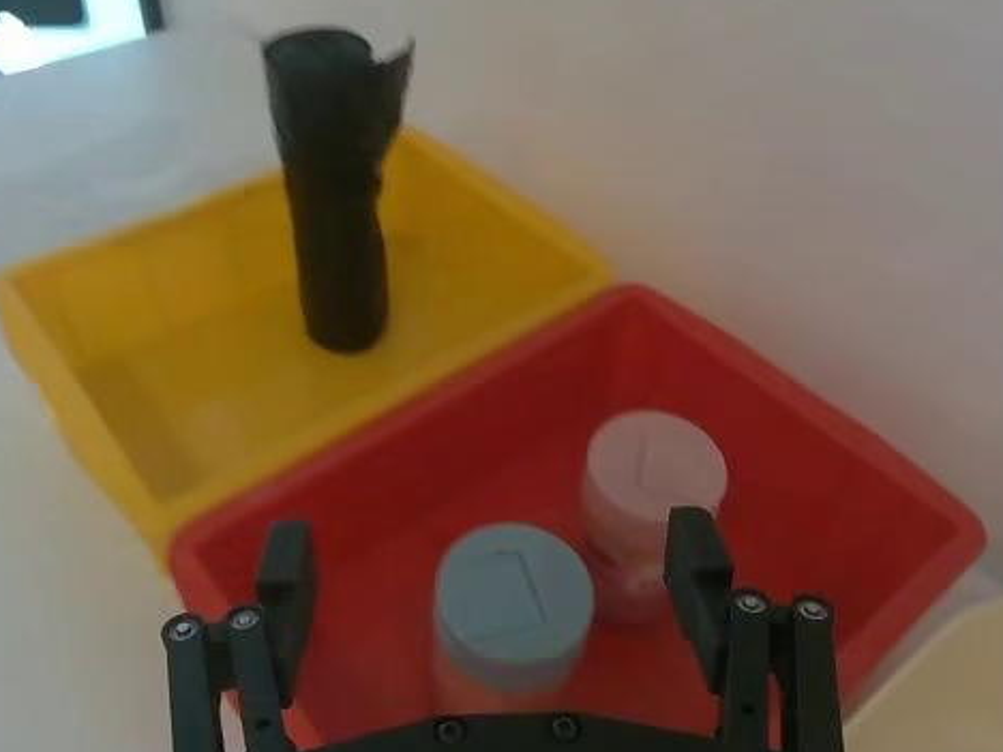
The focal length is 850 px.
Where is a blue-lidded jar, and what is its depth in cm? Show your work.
Location: (513, 613)
Endpoints: (514, 523), (514, 695)
Size in pixels = 695 - 523 = 172 px
Real size ≈ 5.2 cm
Distance = focal length * real size / size in pixels = 850 * 5.2 / 172 = 25.7 cm
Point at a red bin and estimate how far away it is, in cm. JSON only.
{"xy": [794, 446], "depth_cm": 35.5}
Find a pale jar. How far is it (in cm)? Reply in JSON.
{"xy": [654, 489], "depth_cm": 29.7}
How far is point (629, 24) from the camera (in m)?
0.442
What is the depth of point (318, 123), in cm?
35.4
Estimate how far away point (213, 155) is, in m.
0.589
